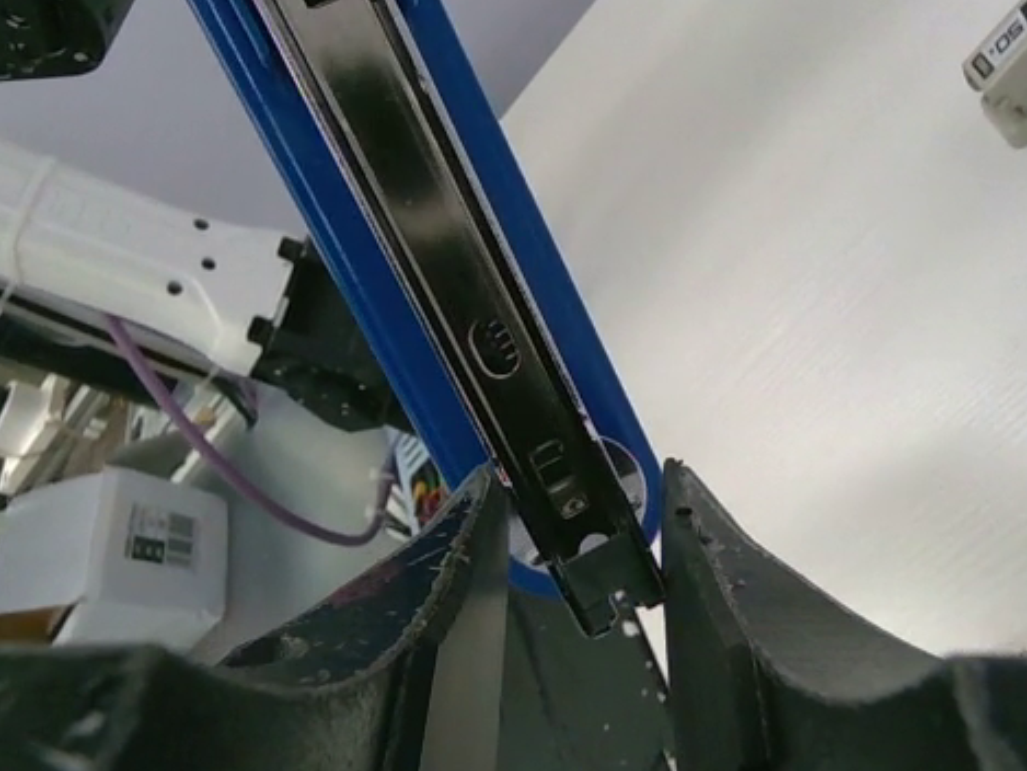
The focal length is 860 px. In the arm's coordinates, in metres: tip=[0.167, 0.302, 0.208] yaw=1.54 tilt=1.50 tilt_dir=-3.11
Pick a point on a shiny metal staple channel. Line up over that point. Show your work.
Shiny metal staple channel: at (428, 226)
Where the gripper would land: (591, 482)
Offset right in the image ≈ 0.011 m, after correcting for the viewing angle (in raw pixels, the point is left of the landing spot)
Offset up in the image ≈ 0.019 m
Image right, in the arm's axes = (cos(yaw), sin(yaw)) = (cos(1.54), sin(1.54)) = (0.031, 1.000)
Image up, in the arm's axes = (-sin(yaw), cos(yaw)) = (-1.000, 0.031)
Move = offset right × image right + offset up × image up = 0.011 × (0.031, 1.000) + 0.019 × (-1.000, 0.031) = (-0.019, 0.012) m
New position = tip + move = (0.167, 0.302) + (-0.019, 0.012) = (0.148, 0.314) m
Distance to move = √((-0.019)² + 0.012²) = 0.022 m
Already lined up (within 0.02 m)? 0.022 ≥ 0.02, so no
